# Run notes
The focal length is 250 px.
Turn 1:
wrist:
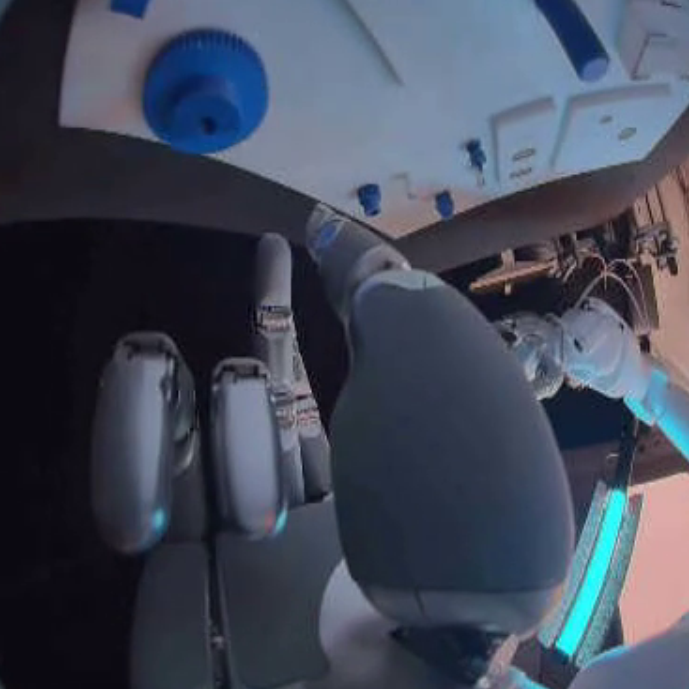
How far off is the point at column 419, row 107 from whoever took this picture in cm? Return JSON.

{"estimate_cm": 13.6}

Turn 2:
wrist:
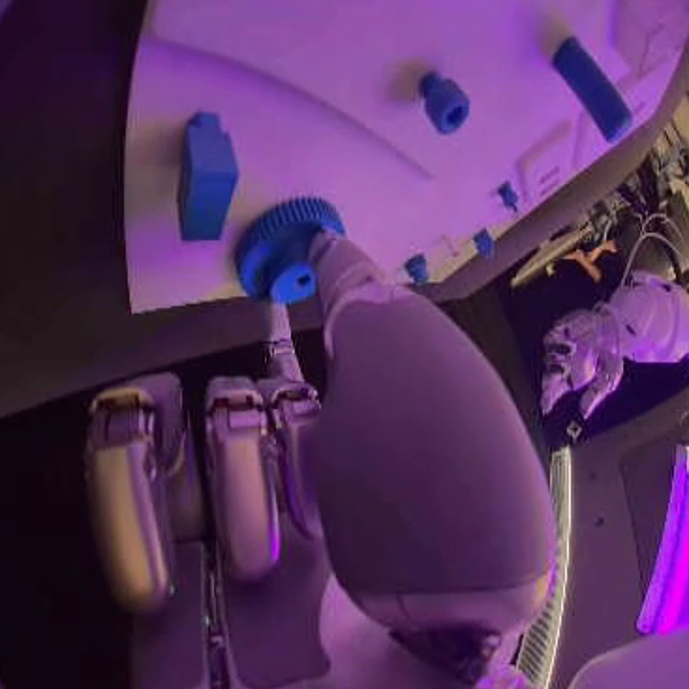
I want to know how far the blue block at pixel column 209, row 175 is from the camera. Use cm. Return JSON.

{"estimate_cm": 5.3}

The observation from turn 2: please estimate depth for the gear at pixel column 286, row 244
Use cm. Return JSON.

{"estimate_cm": 12.4}

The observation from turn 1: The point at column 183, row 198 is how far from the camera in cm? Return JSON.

{"estimate_cm": 16.9}

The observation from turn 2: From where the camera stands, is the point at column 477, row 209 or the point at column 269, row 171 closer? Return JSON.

{"estimate": "point at column 269, row 171"}

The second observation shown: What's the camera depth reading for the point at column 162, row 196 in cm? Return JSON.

{"estimate_cm": 7.2}

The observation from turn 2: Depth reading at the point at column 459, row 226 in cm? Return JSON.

{"estimate_cm": 22.0}

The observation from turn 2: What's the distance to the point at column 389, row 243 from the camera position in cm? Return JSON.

{"estimate_cm": 19.2}

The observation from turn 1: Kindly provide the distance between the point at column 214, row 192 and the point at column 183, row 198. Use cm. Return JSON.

{"estimate_cm": 2.7}

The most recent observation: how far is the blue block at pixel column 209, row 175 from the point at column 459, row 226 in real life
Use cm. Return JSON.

{"estimate_cm": 22.7}

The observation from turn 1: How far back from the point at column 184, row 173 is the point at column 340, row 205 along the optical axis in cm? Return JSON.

{"estimate_cm": 10.4}

